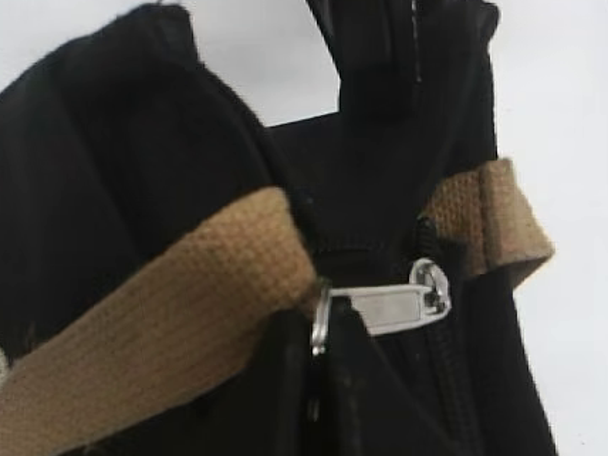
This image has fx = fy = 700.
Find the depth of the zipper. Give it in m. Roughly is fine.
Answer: I'd say 0.13 m.
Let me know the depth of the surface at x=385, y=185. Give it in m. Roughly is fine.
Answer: It's roughly 0.17 m from the lens.
